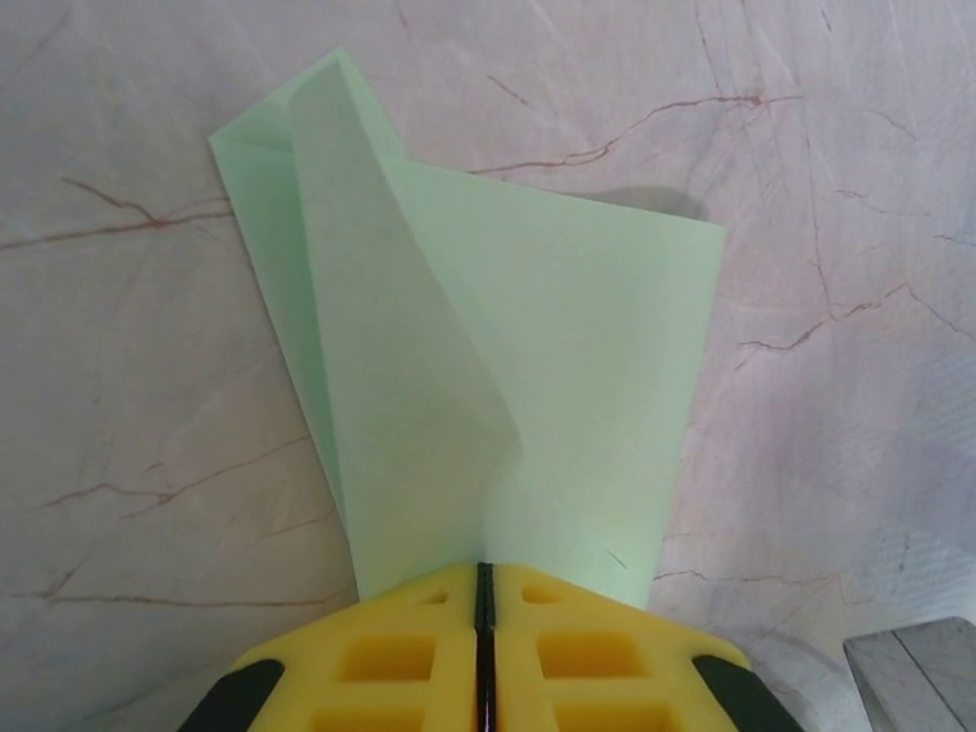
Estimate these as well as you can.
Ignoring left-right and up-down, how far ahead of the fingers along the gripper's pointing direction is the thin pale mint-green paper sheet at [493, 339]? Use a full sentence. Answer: The approach depth from the fingertips to the thin pale mint-green paper sheet is about 8mm.
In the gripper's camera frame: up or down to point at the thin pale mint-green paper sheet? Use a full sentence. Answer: To point right at the thin pale mint-green paper sheet, the image-frame shift for the gripper is up.
